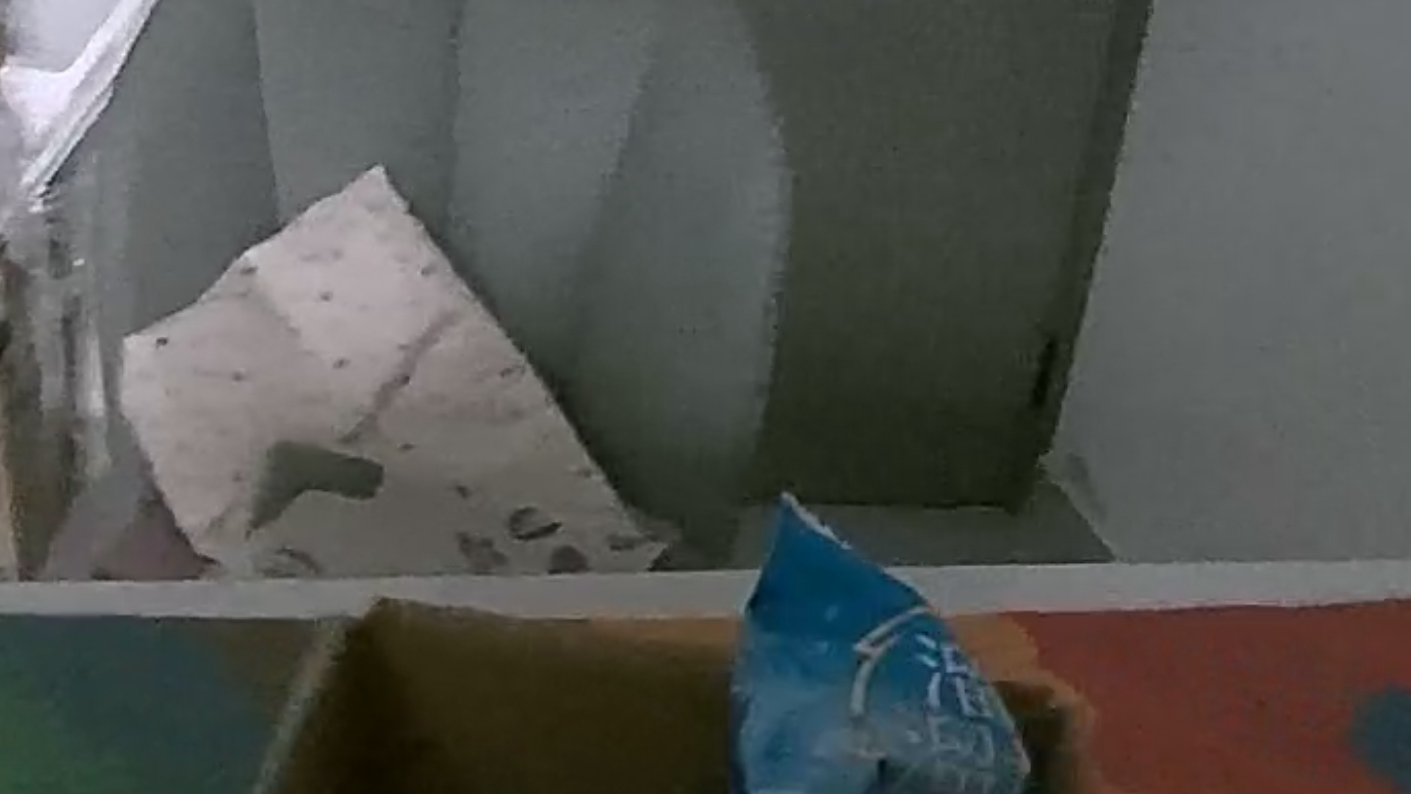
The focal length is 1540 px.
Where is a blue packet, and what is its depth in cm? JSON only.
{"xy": [873, 751], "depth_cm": 15.0}
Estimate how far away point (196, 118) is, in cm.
94.0
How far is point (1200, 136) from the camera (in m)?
1.91
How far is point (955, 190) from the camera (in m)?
2.12
